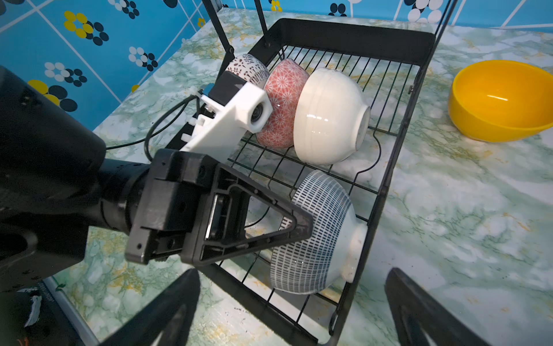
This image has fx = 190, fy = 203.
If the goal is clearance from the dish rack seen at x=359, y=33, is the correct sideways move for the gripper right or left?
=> Left.
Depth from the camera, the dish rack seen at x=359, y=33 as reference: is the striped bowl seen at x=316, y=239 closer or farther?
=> Closer.
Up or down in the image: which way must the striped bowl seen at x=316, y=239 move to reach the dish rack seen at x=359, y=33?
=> Up.
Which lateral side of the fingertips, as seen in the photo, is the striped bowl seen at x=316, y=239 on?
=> Right.
